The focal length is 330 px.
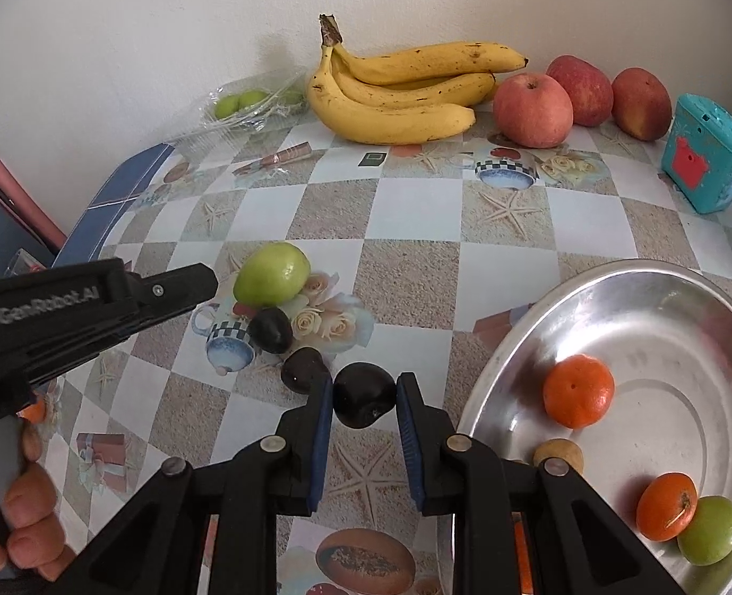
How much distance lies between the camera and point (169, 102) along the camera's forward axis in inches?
16.57

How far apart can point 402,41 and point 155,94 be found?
435 mm

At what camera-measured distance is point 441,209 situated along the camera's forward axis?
22.5 centimetres

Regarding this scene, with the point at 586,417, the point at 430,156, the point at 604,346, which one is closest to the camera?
the point at 586,417

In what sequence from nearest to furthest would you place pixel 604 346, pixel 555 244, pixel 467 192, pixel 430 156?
1. pixel 604 346
2. pixel 555 244
3. pixel 467 192
4. pixel 430 156

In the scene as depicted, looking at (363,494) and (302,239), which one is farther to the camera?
(302,239)

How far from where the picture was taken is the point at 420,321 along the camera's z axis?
0.191 meters

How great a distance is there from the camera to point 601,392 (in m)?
0.116

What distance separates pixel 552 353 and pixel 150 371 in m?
0.290

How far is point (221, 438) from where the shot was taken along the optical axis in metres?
0.183

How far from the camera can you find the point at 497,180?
0.227m

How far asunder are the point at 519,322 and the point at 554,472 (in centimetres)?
8.9

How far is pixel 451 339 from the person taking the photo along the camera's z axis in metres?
0.181

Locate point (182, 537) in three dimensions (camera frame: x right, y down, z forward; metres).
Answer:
(-0.039, 0.051, 0.047)

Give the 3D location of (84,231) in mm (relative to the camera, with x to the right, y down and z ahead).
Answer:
(-522, -123, 426)

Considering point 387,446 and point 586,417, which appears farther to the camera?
point 387,446

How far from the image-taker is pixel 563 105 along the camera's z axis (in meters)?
0.195

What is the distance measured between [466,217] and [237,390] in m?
0.197

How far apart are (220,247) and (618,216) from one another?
33.4 cm

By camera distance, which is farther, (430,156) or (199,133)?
(199,133)

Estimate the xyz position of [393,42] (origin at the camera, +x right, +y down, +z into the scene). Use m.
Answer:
(0.035, -0.308, 0.303)

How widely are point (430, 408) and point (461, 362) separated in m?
0.084

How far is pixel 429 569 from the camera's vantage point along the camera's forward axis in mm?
120
